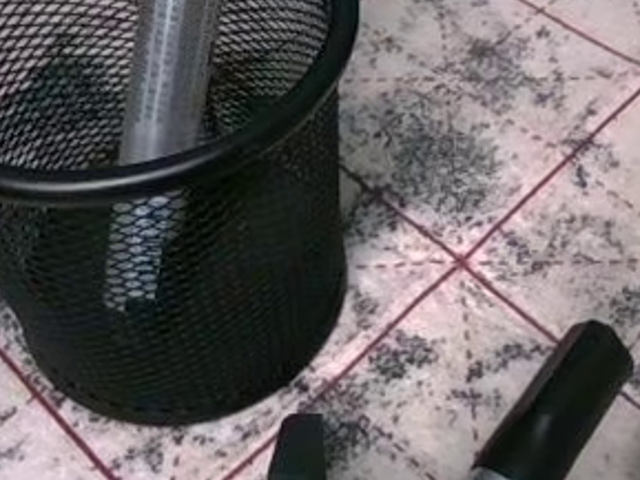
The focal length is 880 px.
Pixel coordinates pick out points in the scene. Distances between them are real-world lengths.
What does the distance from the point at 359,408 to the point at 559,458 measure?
0.165ft

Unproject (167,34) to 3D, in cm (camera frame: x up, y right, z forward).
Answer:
(4.2, -3.1, 18.2)

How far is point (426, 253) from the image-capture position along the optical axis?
0.795 feet

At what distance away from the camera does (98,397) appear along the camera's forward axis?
214mm

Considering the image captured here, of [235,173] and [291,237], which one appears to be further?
[291,237]

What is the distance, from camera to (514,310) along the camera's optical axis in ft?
0.757

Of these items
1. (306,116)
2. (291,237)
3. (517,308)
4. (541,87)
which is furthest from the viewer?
(541,87)

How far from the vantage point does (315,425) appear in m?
0.160

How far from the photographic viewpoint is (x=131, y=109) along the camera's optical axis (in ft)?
0.627

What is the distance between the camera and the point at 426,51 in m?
0.287

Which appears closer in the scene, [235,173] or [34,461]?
[235,173]

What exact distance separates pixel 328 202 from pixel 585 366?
72 millimetres

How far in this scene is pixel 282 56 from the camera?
0.211 meters

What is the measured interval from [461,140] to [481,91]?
2.2cm

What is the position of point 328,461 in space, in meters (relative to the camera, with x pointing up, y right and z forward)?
(-0.052, 0.003, 0.212)

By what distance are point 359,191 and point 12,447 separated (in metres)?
0.109

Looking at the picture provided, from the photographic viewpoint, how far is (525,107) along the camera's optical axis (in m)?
0.271

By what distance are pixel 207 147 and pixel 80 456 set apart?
0.104 metres

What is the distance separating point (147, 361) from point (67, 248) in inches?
1.65

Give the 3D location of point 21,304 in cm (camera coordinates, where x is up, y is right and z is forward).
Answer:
(-1.2, -5.9, 18.7)

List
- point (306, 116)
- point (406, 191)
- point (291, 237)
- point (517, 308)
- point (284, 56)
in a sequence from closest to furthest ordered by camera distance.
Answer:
point (306, 116), point (291, 237), point (284, 56), point (517, 308), point (406, 191)

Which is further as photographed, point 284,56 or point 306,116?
point 284,56

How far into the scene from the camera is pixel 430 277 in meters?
0.238
